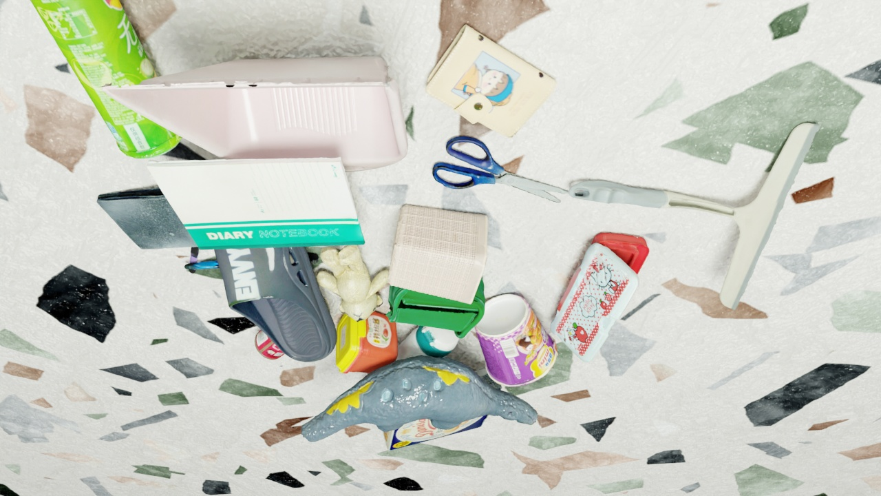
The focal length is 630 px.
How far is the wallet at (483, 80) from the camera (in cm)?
65.6
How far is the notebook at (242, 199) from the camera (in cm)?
71.6
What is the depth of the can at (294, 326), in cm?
95.1
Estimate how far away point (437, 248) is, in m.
0.752
